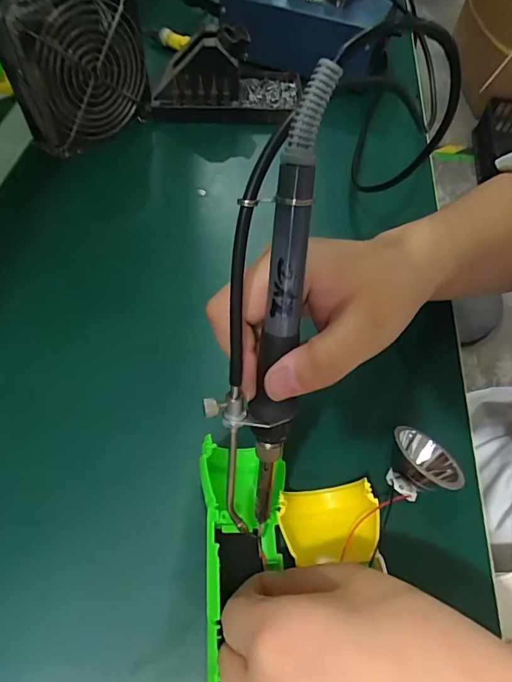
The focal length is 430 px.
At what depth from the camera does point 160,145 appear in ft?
1.397

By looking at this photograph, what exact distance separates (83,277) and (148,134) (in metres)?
0.173

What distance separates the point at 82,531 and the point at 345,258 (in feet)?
1.565

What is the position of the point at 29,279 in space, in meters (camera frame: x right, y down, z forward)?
(-0.255, -0.070, 0.482)

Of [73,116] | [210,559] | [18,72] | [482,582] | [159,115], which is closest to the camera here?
[210,559]

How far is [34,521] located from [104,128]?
1.444 feet

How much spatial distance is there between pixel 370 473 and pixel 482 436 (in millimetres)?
149

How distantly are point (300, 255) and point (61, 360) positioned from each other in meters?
0.446

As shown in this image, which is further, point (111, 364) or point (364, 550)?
point (111, 364)

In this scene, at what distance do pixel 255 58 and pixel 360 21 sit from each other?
12.0 cm

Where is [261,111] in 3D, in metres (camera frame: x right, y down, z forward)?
(0.006, -0.240, 0.443)

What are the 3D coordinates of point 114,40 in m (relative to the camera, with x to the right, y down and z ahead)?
(-0.127, -0.270, 0.375)

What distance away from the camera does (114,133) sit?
0.422 metres

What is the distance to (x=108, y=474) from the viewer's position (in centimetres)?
53.5

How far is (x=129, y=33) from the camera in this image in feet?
1.243

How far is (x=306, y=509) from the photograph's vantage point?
254mm

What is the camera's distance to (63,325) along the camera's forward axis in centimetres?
51.0

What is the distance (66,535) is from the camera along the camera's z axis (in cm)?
50.3

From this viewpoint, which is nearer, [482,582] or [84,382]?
[482,582]

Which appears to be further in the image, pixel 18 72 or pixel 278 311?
pixel 18 72

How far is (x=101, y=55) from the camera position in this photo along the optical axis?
0.374m

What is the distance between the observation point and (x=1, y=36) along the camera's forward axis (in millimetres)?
319

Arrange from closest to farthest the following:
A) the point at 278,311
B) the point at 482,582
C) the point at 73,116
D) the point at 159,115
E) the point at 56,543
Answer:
the point at 278,311
the point at 482,582
the point at 73,116
the point at 159,115
the point at 56,543
